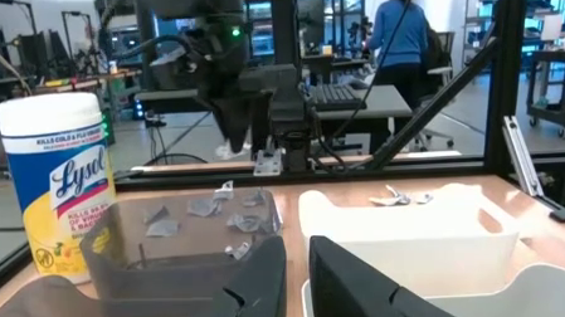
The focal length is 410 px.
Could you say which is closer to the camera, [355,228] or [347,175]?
[355,228]

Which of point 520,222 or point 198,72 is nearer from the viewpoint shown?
point 198,72

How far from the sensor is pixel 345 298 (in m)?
0.074

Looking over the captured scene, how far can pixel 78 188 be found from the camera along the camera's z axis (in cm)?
42.8

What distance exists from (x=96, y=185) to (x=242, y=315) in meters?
0.436

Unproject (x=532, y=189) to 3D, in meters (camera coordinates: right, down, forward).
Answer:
(0.386, 0.049, 0.651)

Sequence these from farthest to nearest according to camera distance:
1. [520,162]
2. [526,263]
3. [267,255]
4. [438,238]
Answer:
[520,162] → [526,263] → [438,238] → [267,255]

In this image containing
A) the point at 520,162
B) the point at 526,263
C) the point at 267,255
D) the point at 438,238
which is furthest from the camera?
the point at 520,162

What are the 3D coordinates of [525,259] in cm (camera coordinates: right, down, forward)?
(27.4, 11.5, 47.0)

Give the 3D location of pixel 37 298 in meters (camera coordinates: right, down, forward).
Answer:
(-0.208, 0.119, 0.324)

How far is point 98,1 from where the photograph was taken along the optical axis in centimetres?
484.9

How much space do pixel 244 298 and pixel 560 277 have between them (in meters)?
0.305

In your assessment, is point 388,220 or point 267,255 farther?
point 388,220

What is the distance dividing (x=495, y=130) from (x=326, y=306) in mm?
739

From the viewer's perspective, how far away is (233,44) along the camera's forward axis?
1.412ft

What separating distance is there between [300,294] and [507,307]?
189mm

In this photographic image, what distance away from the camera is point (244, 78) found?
41.4 cm

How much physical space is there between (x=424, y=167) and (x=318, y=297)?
720 millimetres

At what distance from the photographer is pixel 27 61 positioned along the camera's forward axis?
4147mm

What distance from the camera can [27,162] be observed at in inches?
15.70

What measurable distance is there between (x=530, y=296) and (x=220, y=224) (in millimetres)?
344

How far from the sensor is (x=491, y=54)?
2.296ft

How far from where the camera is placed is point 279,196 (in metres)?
0.695
